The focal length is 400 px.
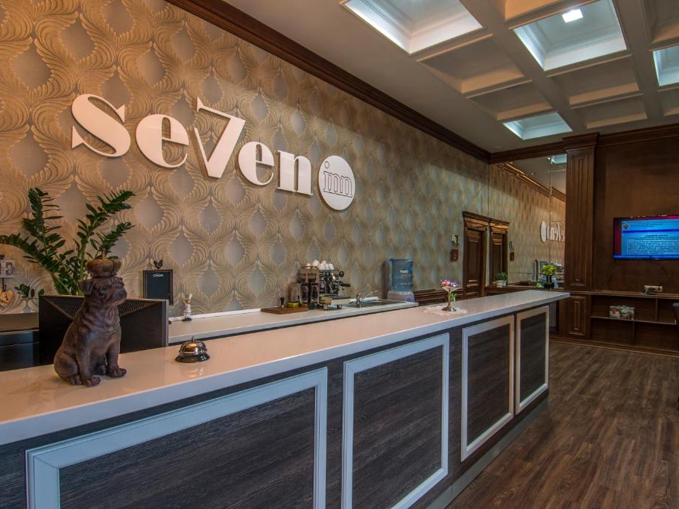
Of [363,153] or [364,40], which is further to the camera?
[363,153]

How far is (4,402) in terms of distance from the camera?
0.85 metres

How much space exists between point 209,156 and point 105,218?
993 mm

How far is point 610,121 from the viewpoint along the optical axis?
5.88 m

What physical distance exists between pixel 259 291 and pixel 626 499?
9.75ft

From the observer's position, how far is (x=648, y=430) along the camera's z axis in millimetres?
3196

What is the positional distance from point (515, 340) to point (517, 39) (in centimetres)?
288

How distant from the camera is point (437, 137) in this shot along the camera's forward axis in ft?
20.3

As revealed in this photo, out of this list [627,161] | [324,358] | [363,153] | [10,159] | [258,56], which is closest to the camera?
[324,358]

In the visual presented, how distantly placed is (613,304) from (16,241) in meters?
7.46

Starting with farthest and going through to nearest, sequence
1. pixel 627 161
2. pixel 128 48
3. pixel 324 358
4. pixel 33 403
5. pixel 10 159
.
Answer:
pixel 627 161
pixel 128 48
pixel 10 159
pixel 324 358
pixel 33 403

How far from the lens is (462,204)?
273 inches

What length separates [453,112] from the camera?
5.64 meters

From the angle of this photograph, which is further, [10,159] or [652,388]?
[652,388]

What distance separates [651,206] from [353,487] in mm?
6831

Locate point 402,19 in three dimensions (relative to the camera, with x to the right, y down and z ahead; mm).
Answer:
(619, -2311, 3884)

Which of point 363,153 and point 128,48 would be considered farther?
point 363,153

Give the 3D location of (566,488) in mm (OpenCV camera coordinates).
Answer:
(1398, 1442, 2409)

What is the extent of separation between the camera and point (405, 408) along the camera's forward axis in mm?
1860

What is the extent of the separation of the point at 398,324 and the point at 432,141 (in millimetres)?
4849

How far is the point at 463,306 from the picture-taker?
2.72 meters

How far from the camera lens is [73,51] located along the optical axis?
2.57 meters

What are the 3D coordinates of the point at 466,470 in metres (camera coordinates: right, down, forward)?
(0.77, 1.31, 2.38)
